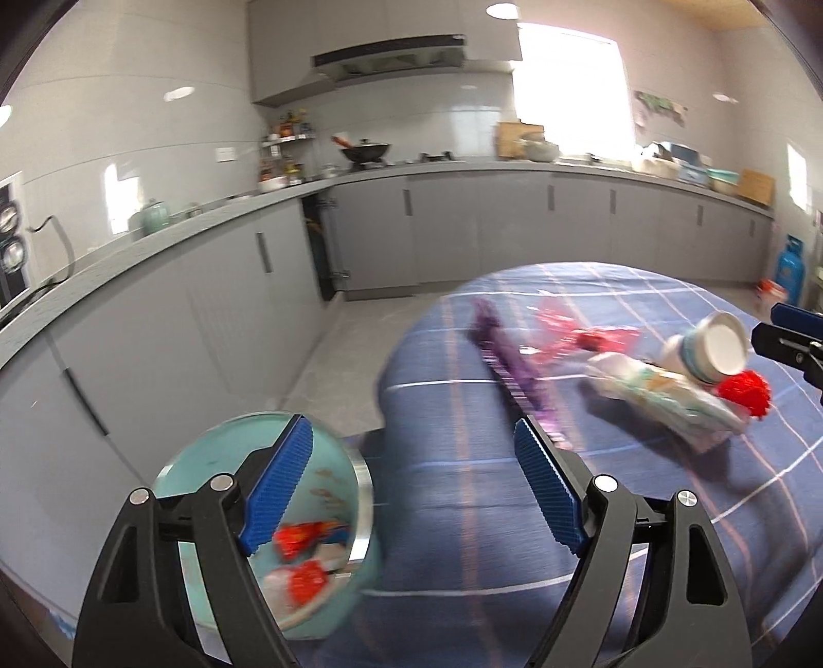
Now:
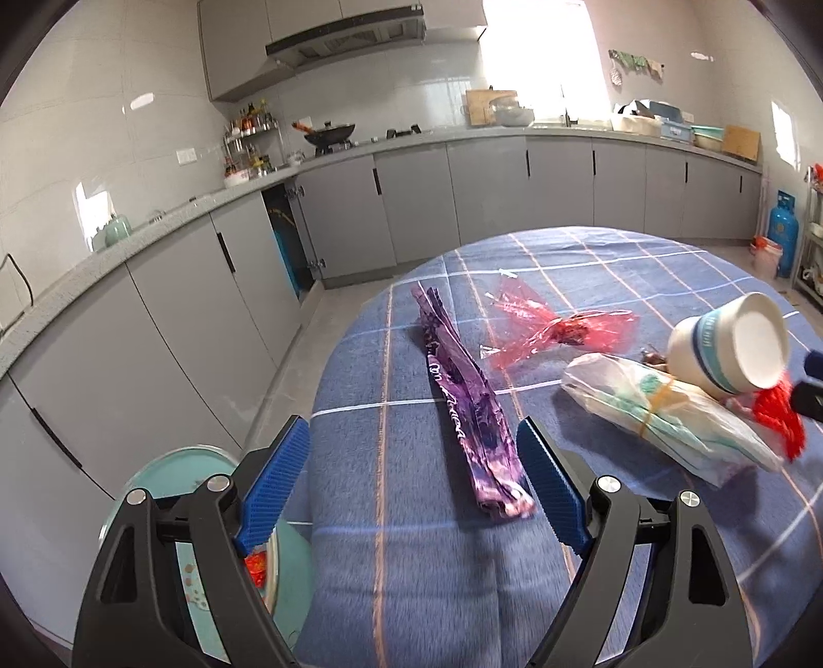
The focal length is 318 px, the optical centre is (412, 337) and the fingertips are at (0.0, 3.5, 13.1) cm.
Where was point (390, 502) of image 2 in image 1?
[469, 445]
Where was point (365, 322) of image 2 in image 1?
[429, 323]
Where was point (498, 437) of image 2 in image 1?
[542, 405]
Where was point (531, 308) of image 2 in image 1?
[560, 321]
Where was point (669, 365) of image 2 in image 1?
[661, 365]
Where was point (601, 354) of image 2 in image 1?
[613, 352]
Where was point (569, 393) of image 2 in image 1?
[589, 382]
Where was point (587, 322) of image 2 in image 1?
[603, 334]
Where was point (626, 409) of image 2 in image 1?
[631, 388]
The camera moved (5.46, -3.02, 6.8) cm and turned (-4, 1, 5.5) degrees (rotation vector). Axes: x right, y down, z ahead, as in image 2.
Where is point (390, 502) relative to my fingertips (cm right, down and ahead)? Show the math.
Same point in image 1: (469, 445)
Lens distortion: too large to triangulate
Estimated depth ≈ 15.3 cm
Right of the camera ≈ -1.1 cm
Down from the camera ≈ 8.8 cm
From the fingertips = (right, down, depth) − fingertips = (-1.1, 8.8, 15.3) − (0.0, 3.5, 13.1) = (-1.1, 5.3, 2.2) cm
Would closing now pinch that exact spot? no
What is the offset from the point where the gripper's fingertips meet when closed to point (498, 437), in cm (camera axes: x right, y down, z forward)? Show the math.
Same point in image 1: (542, 405)
Lens distortion: small
Corrected for the turn = (542, 405) rotated by (4, -1, -5.5) degrees = (539, 370)
Disparity in y = 370 − 437 = -67 px
Pixels from centre = 370 − 337 = 33 px
Depth = (focal length × move down − pixels from centre × move ahead) / disparity = (318 × (-3.02) − 33 × 6.8) / (-67) = (-960.36 − 224.4) / (-67) = -1184.76 / (-67) = 17.7 cm
Right of the camera ≈ 5.1 cm
Down from the camera ≈ 5.9 cm
From the fingertips = (right, down, depth) − fingertips = (5.1, 5.9, 17.7) − (0.0, 3.5, 13.1) = (5.1, 2.4, 4.6) cm
Would closing now pinch that exact spot? no
